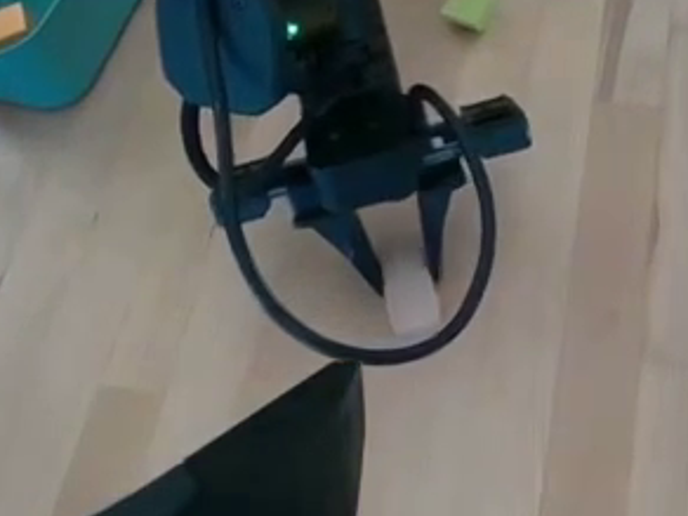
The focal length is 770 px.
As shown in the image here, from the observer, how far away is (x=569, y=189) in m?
0.48

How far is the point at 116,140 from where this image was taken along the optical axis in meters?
0.59

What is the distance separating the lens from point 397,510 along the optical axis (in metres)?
0.43

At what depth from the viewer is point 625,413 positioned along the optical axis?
0.42 m

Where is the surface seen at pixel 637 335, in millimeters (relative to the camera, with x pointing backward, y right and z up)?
(-434, 176, -47)

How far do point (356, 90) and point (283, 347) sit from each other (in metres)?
0.17

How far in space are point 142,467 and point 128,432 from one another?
2.5cm

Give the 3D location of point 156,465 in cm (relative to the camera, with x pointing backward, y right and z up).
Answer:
(-47.6, -10.9, -12.4)

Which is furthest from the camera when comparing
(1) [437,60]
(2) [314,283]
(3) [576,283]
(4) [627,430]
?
(1) [437,60]

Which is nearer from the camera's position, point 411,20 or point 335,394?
point 335,394

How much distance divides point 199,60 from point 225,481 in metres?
0.35

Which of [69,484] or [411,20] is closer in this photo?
[69,484]

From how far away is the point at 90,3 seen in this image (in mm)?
578

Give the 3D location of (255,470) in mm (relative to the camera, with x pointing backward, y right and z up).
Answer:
(-72, -8, -19)

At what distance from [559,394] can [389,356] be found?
10.4 centimetres

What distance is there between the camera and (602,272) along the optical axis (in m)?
0.46

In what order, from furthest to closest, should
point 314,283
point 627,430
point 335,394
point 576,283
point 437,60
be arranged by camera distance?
point 437,60 → point 314,283 → point 576,283 → point 627,430 → point 335,394

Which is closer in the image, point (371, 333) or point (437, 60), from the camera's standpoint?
point (371, 333)

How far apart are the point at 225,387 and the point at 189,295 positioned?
0.229ft

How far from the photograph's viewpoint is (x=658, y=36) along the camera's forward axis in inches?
20.37

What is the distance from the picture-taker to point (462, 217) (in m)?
0.49

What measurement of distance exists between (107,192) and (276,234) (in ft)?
0.43

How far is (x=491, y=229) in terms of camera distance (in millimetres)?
445
